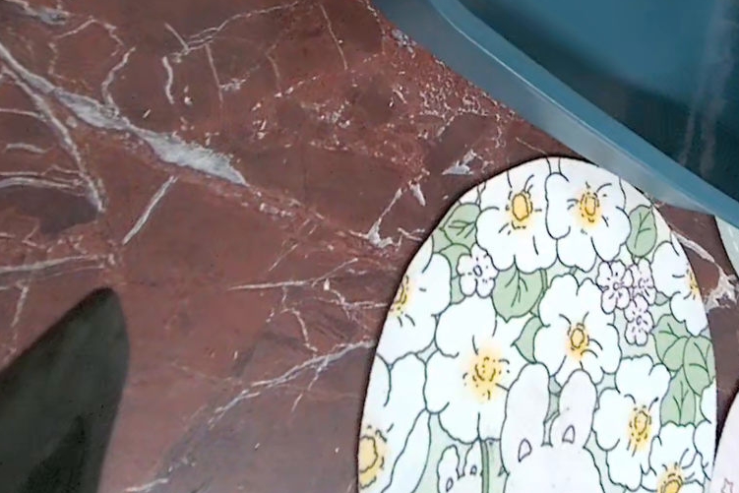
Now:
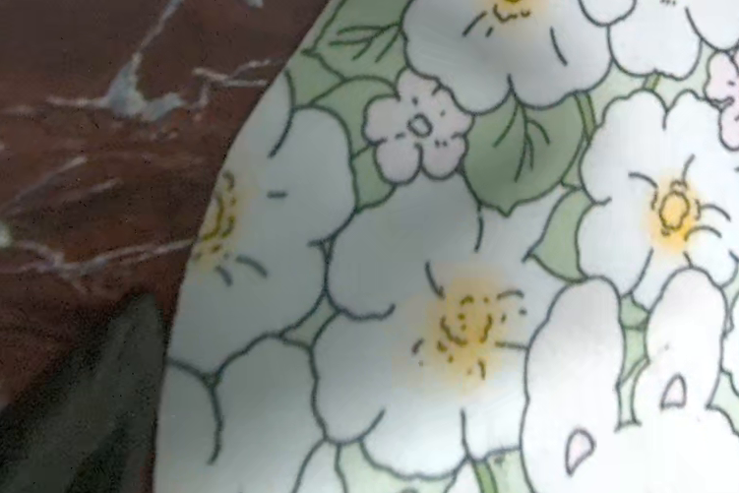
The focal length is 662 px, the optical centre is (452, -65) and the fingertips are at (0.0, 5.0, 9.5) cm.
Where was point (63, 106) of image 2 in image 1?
[353, 235]
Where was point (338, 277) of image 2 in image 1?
[439, 334]
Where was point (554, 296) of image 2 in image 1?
[521, 367]
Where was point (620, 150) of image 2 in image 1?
[556, 301]
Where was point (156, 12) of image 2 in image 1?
[389, 201]
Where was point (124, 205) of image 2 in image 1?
[367, 282]
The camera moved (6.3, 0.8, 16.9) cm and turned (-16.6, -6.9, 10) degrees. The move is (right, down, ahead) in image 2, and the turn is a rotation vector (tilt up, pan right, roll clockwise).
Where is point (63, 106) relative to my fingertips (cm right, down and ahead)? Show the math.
Match in image 1: (353, 235)
Lens distortion: small
Corrected for the turn = (353, 235) rotated by (16.6, 6.9, -10) degrees = (471, 30)
Parallax in x = 471 - 63 = 408 px
Pixels from centre = 471 - 452 = 19 px
Depth = (focal length * move right - pixels from centre * move ahead) / parallax = (662 * 6.3 - 19 * 16.9) / 408 = (4170.6 - 321.1) / 408 = 3849.5 / 408 = 9.4 cm
Right of the camera = (x - centre x) * depth / focal length = (63 - 452) * 9.4 / 662 = -5.5 cm
Down from the camera = (y - centre y) * depth / focal length = (106 - (-65)) * 9.4 / 662 = 2.4 cm
Offset = (right, down, depth) - fingertips = (-5.5, 2.4, 9.4) - (0.0, 5.0, 9.5) = (-5.5, -2.6, -0.1) cm
Between the fingers? no
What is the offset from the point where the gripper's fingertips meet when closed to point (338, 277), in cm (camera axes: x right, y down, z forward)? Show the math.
Match in image 1: (439, 334)
Lens distortion: small
Corrected for the turn = (439, 334) rotated by (16.6, 6.9, -10) degrees = (563, 99)
Parallax in x = 563 - 338 = 225 px
Pixels from centre = 563 - 452 = 111 px
Depth = (focal length * move right - pixels from centre * move ahead) / parallax = (662 * 6.3 - 111 * 16.9) / 225 = (4170.6 - 1875.9) / 225 = 2294.7 / 225 = 10.2 cm
Right of the camera ≈ -1.7 cm
Down from the camera ≈ 4.9 cm
Offset = (right, down, depth) - fingertips = (-1.7, 4.9, 10.2) - (0.0, 5.0, 9.5) = (-1.7, -0.1, 0.7) cm
Between the fingers? maybe
